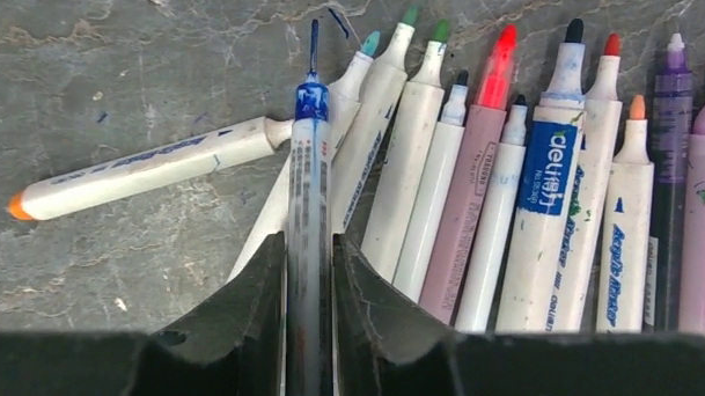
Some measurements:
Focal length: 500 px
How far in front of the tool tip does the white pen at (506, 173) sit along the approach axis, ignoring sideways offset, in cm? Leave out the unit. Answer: 2
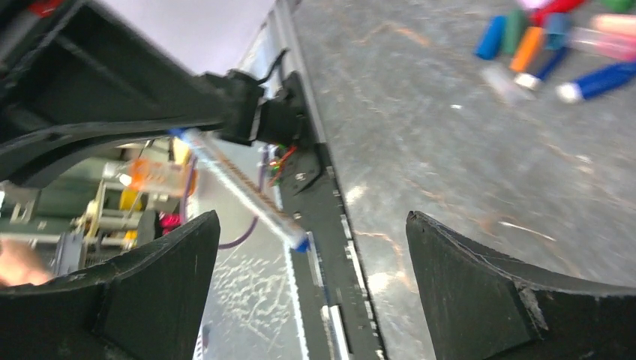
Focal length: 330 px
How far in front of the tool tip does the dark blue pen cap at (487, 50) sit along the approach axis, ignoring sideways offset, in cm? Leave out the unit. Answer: 17
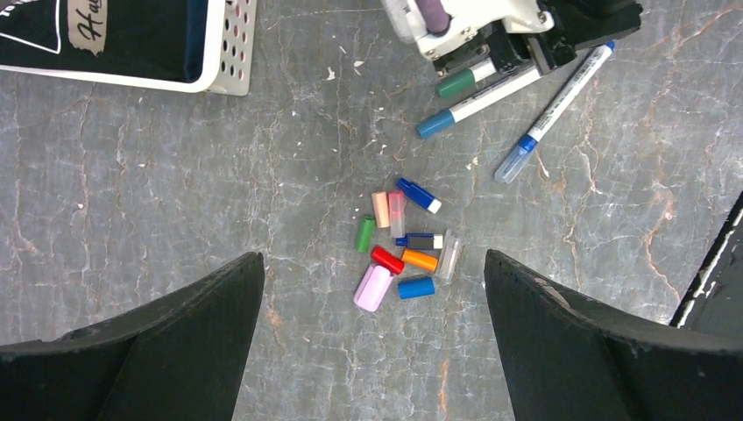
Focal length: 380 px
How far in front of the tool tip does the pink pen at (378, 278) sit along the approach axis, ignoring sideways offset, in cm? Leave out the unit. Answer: 8
